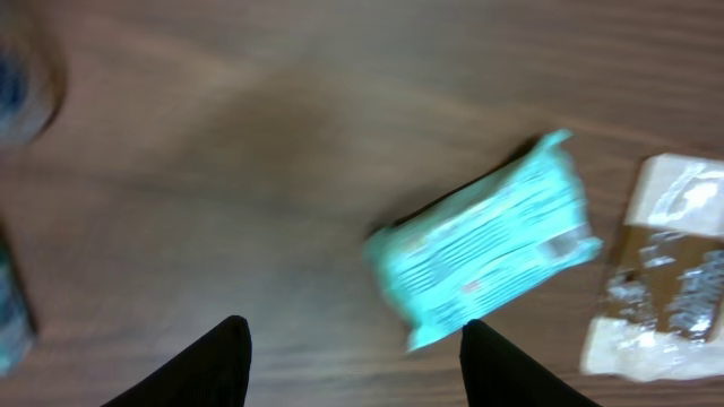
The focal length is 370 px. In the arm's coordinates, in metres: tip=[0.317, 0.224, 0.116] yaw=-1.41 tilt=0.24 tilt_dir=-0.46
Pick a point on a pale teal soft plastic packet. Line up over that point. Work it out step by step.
Pale teal soft plastic packet: pixel (487, 244)
Spot straight below the gripper: (329, 214)
Offset right in the picture ≈ 0.082 m
Offset up in the picture ≈ -0.010 m
Picture right, in the arm's axes = (cos(yaw), sin(yaw)) = (cos(-1.41), sin(-1.41)) = (0.160, -0.987)
Picture up, in the arm's axes = (-sin(yaw), cos(yaw)) = (0.987, 0.160)
Move = offset right × picture right + offset up × picture up = 0.082 × (0.160, -0.987) + (-0.010) × (0.987, 0.160) = (0.003, -0.083) m
New position = tip + move = (0.317, 0.224) + (0.003, -0.083) = (0.320, 0.141) m
Distance to move = √(0.003² + (-0.083)²) = 0.083 m
Lined up before moving (within 0.02 m)? 0.083 ≥ 0.02, so no
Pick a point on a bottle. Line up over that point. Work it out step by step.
Bottle: pixel (31, 75)
Spot straight below the gripper: (329, 214)
Offset right in the picture ≈ -0.145 m
Offset up in the picture ≈ 0.075 m
Picture right, in the arm's axes = (cos(yaw), sin(yaw)) = (cos(-1.41), sin(-1.41)) = (0.160, -0.987)
Picture up, in the arm's axes = (-sin(yaw), cos(yaw)) = (0.987, 0.160)
Move = offset right × picture right + offset up × picture up = -0.145 × (0.160, -0.987) + 0.075 × (0.987, 0.160) = (0.051, 0.155) m
New position = tip + move = (0.317, 0.224) + (0.051, 0.155) = (0.368, 0.379) m
Distance to move = √(0.051² + 0.155²) = 0.163 m
Lined up before moving (within 0.02 m)? 0.163 ≥ 0.02, so no
